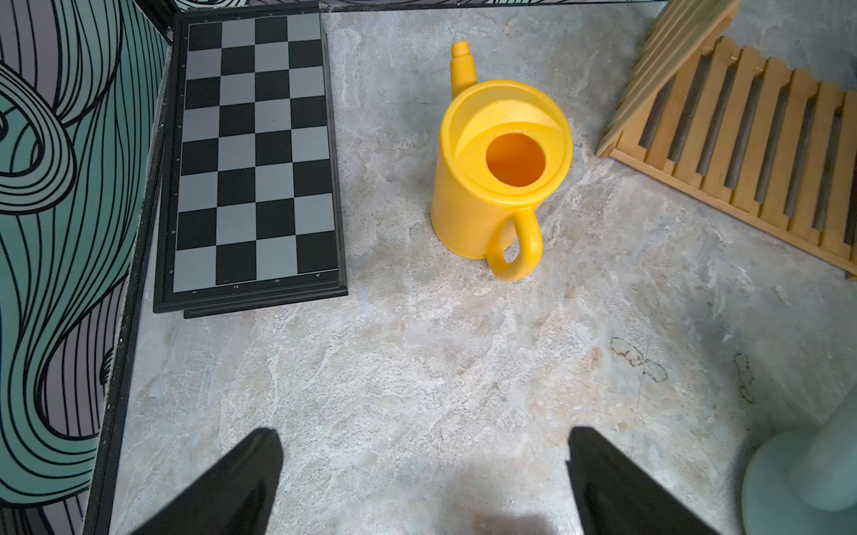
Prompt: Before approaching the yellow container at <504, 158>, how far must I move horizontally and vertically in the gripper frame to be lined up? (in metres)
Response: Go 0.062 metres right and 0.057 metres up.

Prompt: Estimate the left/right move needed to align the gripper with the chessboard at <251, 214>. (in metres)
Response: Around 0.159 metres left.

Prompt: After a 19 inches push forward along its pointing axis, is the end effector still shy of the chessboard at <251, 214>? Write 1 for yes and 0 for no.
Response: 0

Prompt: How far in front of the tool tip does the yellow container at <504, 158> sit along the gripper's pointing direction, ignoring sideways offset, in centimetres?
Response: 17.9 centimetres forward.

